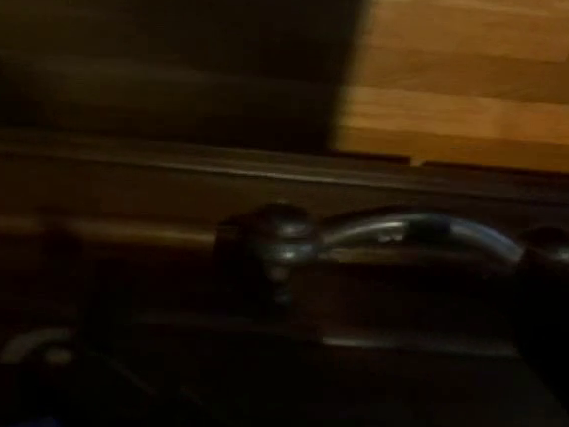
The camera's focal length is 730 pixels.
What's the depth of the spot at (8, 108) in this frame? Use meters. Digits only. 0.799
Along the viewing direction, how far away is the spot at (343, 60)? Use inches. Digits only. 32.3
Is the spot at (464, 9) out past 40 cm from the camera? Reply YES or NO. YES.
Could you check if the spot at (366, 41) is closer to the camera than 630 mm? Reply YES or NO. NO.
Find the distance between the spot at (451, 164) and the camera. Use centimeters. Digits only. 91.6
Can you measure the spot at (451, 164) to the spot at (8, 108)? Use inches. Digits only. 20.8
